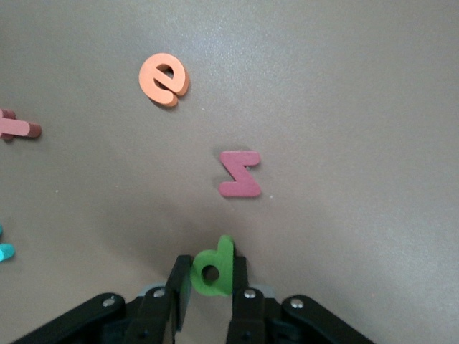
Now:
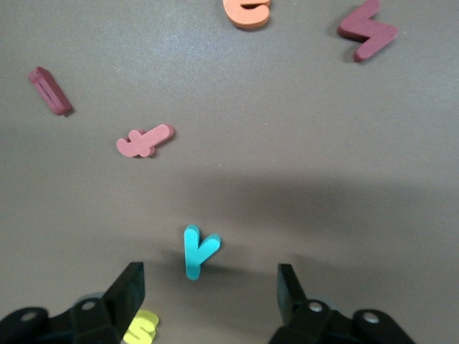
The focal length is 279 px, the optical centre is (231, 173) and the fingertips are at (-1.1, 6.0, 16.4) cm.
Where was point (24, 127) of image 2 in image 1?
out of view
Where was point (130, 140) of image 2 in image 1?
out of view
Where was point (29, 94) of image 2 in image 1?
out of view
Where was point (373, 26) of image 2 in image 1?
[242, 174]
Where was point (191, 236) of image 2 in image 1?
out of view
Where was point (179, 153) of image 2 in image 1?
[31, 156]
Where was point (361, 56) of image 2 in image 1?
[221, 191]
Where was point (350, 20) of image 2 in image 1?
[230, 156]
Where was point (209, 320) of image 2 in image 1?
out of view
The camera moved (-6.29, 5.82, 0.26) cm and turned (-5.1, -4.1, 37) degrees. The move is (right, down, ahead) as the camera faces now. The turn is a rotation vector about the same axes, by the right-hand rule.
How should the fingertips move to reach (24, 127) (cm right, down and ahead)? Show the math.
Same point in image 1: out of view, so can't triangulate
Depth by eye ≈ 17.5 cm
Right of the camera ≈ -13.2 cm
Down from the camera ≈ -2.9 cm
From the fingertips = (right, down, depth) - fingertips = (-13.2, -2.9, 17.5) - (-1.1, 6.0, 16.4) = (-12.1, -8.9, 1.1) cm
Is that point where the fingertips would close? no
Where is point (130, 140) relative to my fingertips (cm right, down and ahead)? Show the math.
Same point in image 1: out of view, so can't triangulate
Depth by eye ≈ 16.4 cm
Right of the camera = (x - centre x) * depth / focal length = (130 - 231) * 16.4 / 279 = -5.9 cm
Down from the camera = (y - centre y) * depth / focal length = (140 - 173) * 16.4 / 279 = -1.9 cm
From the fingertips = (right, down, depth) - fingertips = (-5.9, -1.9, 16.4) - (-1.1, 6.0, 16.4) = (-4.8, -7.9, 0.0) cm
Is that point where the fingertips would close? no
